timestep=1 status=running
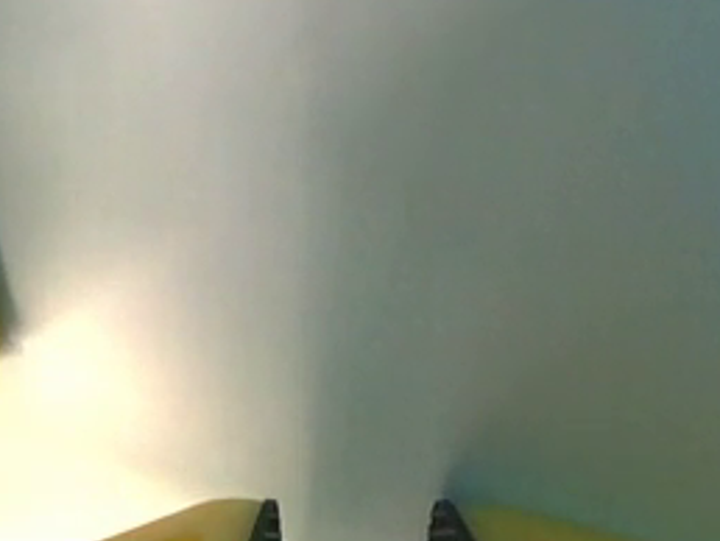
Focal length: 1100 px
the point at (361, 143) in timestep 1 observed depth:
0.08 m
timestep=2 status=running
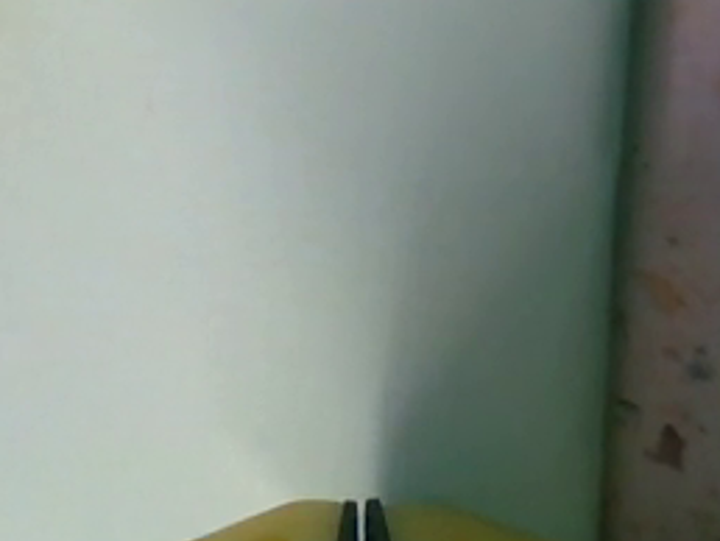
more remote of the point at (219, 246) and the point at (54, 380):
the point at (54, 380)
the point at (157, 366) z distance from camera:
0.12 m
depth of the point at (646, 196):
0.07 m
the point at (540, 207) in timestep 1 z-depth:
0.08 m
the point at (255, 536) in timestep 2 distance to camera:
0.08 m
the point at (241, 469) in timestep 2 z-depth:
0.11 m
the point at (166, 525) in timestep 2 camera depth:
0.13 m
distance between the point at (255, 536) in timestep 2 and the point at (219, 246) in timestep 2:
0.03 m
